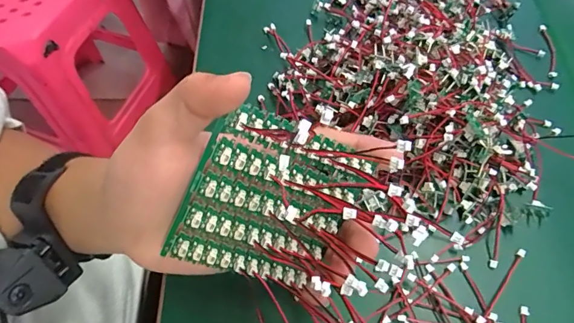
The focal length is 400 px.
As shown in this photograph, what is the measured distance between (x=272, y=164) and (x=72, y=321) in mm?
262

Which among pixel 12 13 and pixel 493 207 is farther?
pixel 12 13

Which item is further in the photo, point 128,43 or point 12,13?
point 128,43

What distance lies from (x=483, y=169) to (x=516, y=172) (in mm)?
26

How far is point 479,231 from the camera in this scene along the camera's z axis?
25.7 cm

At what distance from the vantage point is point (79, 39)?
0.79m

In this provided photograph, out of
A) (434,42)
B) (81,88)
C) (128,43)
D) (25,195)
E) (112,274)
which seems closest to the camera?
(25,195)

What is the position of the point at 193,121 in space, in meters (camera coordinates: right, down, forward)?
(-0.041, -0.018, 0.176)

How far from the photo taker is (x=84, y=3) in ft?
2.61

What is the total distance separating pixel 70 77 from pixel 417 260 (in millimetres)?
782

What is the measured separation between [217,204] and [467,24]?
0.735ft

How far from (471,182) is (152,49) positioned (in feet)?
2.99

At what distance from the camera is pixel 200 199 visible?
0.20 meters

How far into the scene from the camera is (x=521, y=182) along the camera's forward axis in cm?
26.9

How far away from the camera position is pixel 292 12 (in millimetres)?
503

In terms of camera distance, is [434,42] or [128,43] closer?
[434,42]

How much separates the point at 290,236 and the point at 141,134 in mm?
91

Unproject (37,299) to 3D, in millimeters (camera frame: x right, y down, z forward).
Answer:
(-136, 75, 220)

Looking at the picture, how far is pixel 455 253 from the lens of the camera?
25.5 centimetres

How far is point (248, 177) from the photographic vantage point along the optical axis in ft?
0.64

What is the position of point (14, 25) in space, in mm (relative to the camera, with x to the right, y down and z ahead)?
(-499, -249, 737)

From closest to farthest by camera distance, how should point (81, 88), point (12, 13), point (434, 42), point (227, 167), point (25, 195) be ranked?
1. point (227, 167)
2. point (25, 195)
3. point (434, 42)
4. point (12, 13)
5. point (81, 88)

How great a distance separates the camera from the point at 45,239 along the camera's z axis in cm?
24.0
